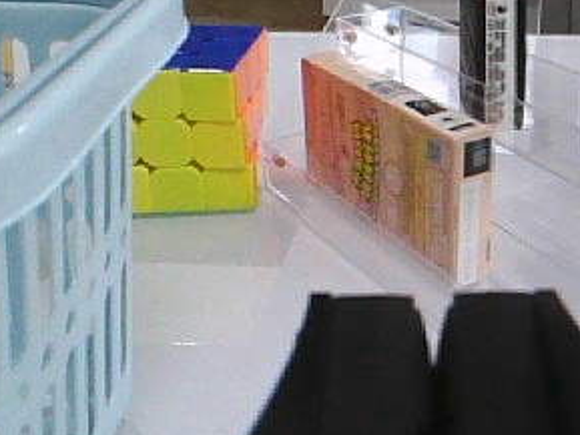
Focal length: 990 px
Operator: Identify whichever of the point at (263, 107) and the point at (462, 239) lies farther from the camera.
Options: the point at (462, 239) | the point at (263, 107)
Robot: the point at (263, 107)
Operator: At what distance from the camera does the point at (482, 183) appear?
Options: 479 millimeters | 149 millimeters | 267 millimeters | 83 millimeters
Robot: 479 millimeters
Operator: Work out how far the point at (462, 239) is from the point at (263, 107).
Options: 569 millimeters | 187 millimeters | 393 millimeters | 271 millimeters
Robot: 187 millimeters
